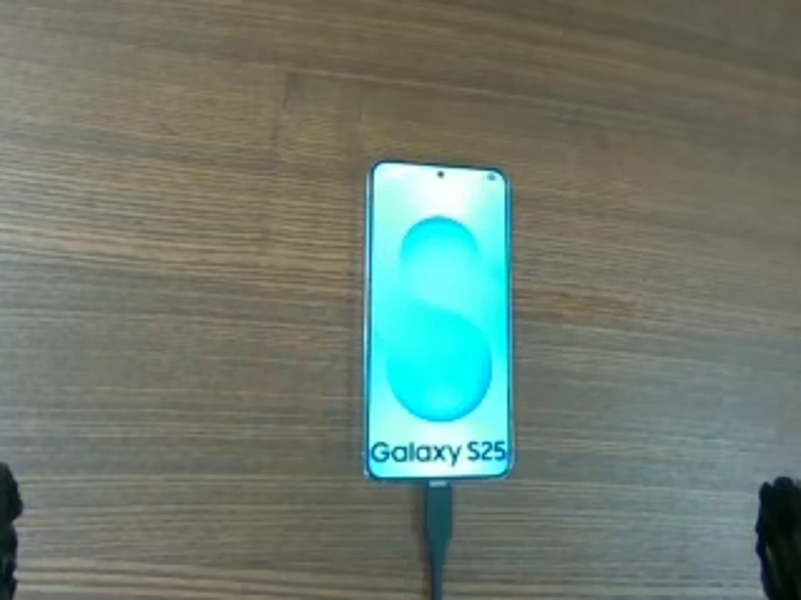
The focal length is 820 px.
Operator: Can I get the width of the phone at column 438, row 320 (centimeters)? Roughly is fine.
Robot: Width-wise, the phone at column 438, row 320 comes in at 7 cm.
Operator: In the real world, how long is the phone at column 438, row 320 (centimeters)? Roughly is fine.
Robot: The estimate for the length of the phone at column 438, row 320 is 14 cm.
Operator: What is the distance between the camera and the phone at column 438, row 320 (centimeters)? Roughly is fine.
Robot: The camera is separated from the phone at column 438, row 320 by 38 cm.
